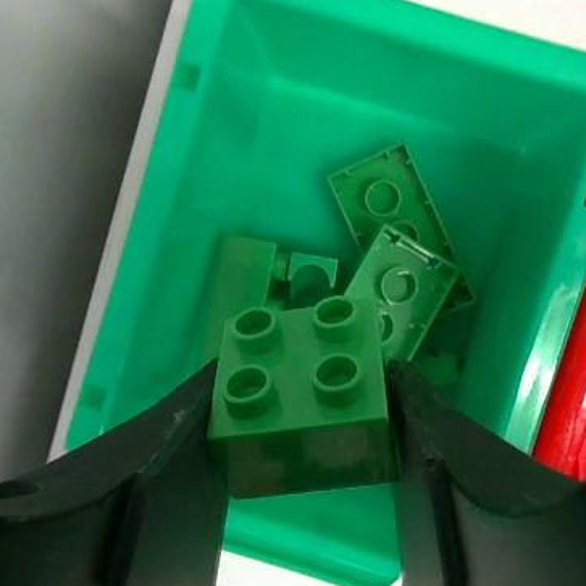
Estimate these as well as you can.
[request] With only the camera's flash as light, would the attached green brick at column 401, row 273 receive more flash light than the green lego at column 301, row 406?
[reply] no
[request] To move the attached green brick at column 401, row 273 toward the middle of the image, do I slide it left or right?
[reply] left
[request] After turning this image a quarter turn clockwise, is the attached green brick at column 401, row 273 above or below the green lego at column 301, row 406?
[reply] below
[request] If this image loads line by line from the bottom up, which of the attached green brick at column 401, row 273 or the green lego at column 301, row 406 appears on screen first?
[reply] the green lego
[request] Rotating the picture 90 degrees counterclockwise, which would sit farther left, the green lego at column 301, row 406 or the attached green brick at column 401, row 273?
[reply] the attached green brick
[request] Sorting items by how far they are from the camera, closest first, does the attached green brick at column 401, row 273 come after the green lego at column 301, row 406?
[reply] yes
